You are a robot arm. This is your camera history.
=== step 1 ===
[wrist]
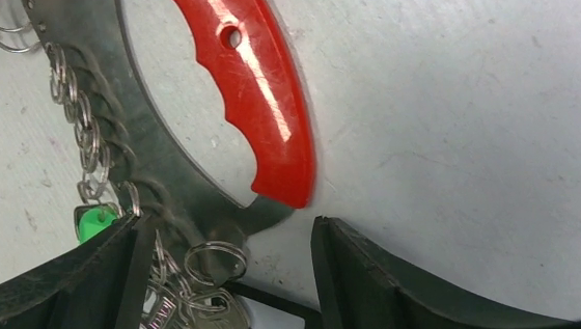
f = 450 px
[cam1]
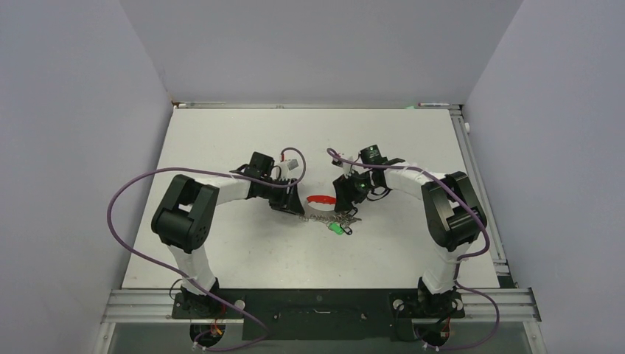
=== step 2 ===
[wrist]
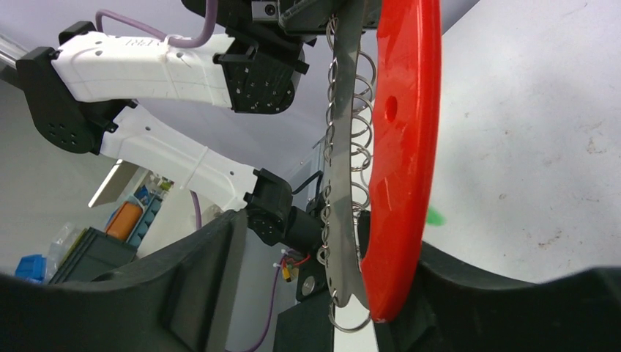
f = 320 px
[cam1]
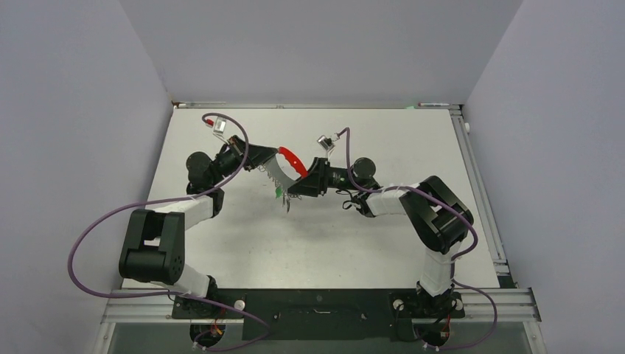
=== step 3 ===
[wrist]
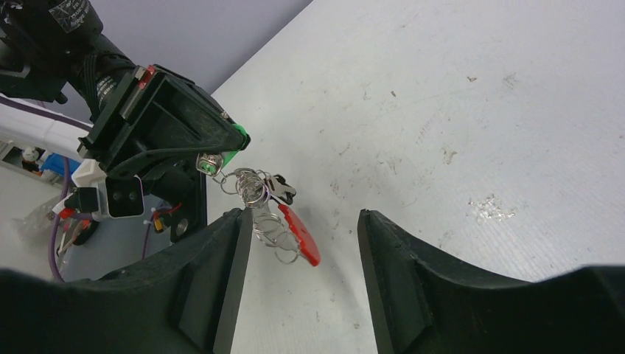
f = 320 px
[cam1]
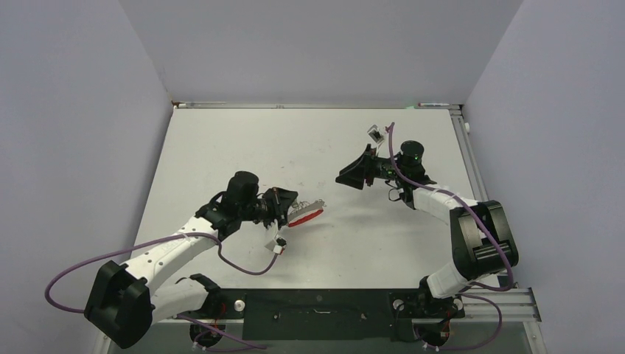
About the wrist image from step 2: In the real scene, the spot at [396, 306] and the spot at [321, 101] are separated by 643 mm, point to point.
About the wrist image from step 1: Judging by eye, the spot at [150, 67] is 160 mm from the camera.
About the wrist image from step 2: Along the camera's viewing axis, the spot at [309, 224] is 509 mm out.
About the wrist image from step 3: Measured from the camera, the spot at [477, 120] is 318 mm away.
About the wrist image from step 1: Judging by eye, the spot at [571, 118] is 126 mm from the camera.
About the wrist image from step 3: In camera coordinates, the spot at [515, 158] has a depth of 279 mm.
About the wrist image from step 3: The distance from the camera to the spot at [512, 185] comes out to 271 mm.
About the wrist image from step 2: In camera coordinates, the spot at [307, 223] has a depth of 507 mm.
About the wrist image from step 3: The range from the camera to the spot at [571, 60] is 291 mm.
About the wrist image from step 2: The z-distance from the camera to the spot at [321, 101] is 691 mm.
